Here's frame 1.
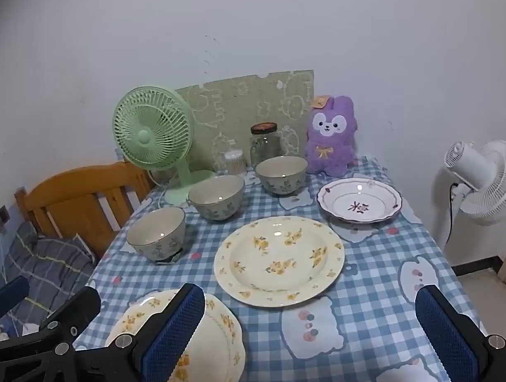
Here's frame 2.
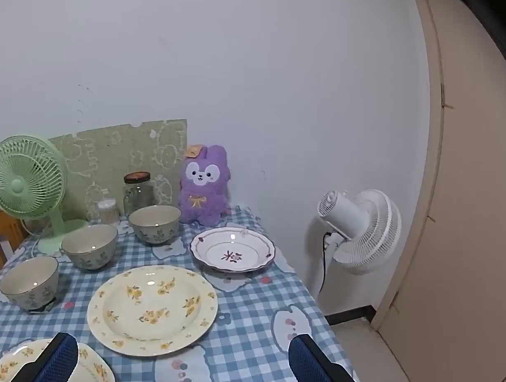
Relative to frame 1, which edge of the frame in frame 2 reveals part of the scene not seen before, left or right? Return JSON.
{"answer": "right"}
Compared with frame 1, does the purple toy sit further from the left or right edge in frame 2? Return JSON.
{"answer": "right"}
